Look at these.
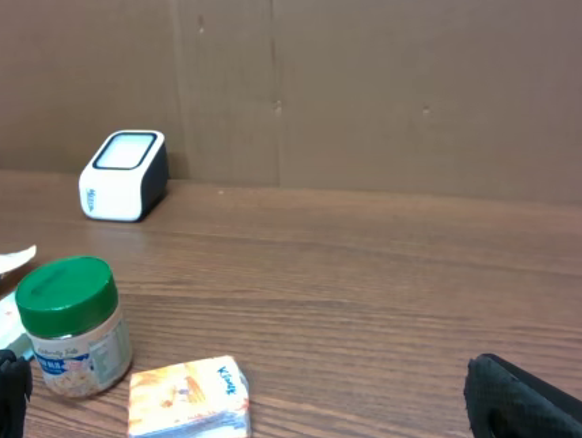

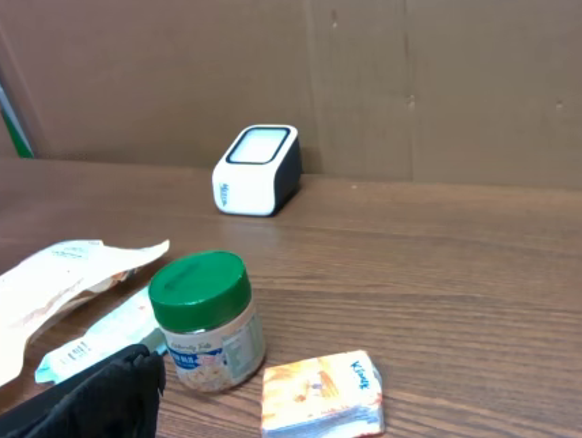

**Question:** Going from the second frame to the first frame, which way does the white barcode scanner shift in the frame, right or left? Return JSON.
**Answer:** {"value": "left"}

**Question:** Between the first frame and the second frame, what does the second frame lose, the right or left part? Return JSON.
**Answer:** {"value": "right"}

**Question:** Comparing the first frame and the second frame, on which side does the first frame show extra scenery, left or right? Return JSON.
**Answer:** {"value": "right"}

